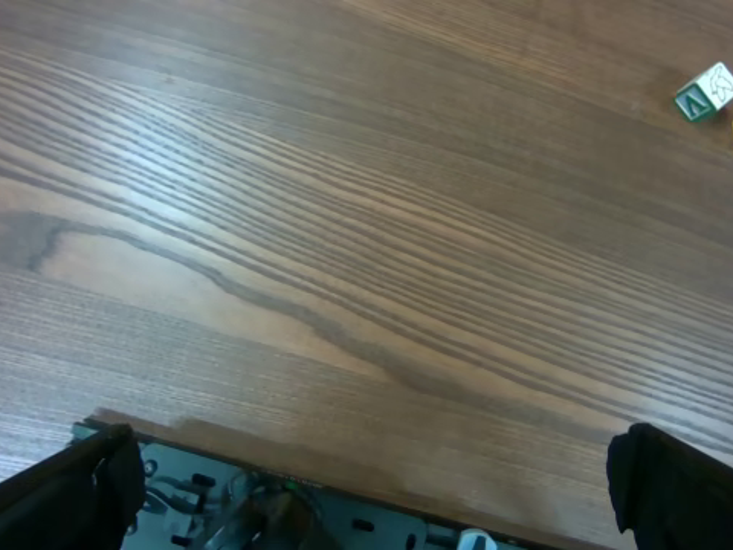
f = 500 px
the blue-lettered cube at (x=710, y=90) left-right relation to gripper: right
Hand cam up/down from the tool axis for the blue-lettered cube at (x=710, y=90): up
the blue-lettered cube at (x=710, y=90) forward distance from tips along the gripper's pointing direction: 34.6 cm
